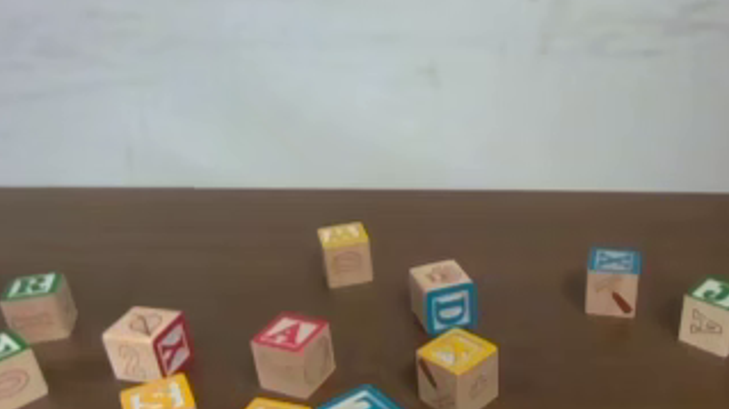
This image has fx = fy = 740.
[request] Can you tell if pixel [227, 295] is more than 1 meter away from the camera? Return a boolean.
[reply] False
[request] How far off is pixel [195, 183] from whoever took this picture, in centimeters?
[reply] Approximately 69.3 centimeters.
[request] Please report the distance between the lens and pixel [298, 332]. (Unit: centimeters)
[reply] That's 40.2 centimeters.
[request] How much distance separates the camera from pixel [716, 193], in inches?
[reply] Maybe 23.0 inches.
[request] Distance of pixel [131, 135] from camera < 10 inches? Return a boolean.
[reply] False
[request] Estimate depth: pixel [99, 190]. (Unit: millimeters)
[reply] About 709 millimeters.
